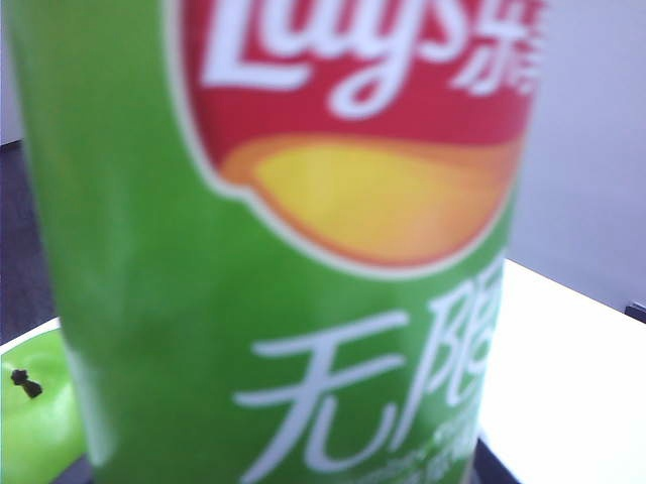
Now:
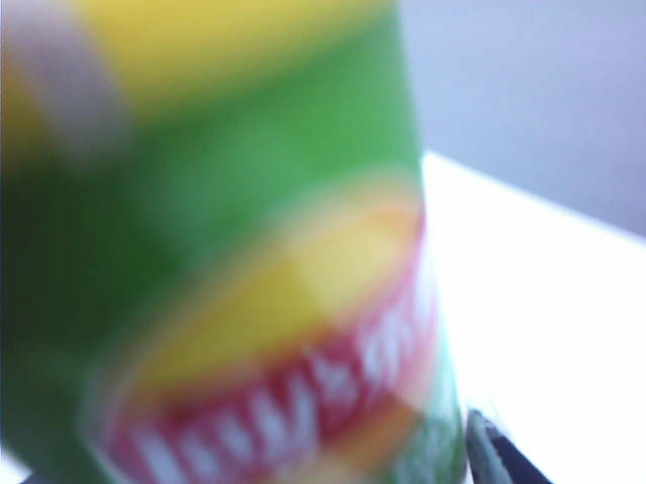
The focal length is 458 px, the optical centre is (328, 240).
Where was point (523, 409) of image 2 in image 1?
out of view
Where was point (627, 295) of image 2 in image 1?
[590, 364]
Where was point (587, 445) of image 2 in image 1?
out of view
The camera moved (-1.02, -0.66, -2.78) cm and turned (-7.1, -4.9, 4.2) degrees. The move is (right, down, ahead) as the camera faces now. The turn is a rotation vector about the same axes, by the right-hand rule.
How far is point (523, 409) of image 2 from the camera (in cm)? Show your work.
Match in image 1: out of view, so can't triangulate
Depth ≈ 20.8 cm
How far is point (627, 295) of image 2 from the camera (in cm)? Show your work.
Match in image 1: (590, 364)
Lens distortion: small
Without the rotation = (590, 364) rotated by (7.1, 4.9, -4.2) degrees = (644, 289)
Shift in x = 644 - 627 = 17 px
Pixels from centre = 644 - 328 = 316 px
Depth = (focal length * move right - pixels from centre * move ahead) / shift = (458 * (-1.02) - 316 * (-2.78)) / 17 = (-467.16 - (-878.48)) / 17 = 411.32 / 17 = 24.2 cm
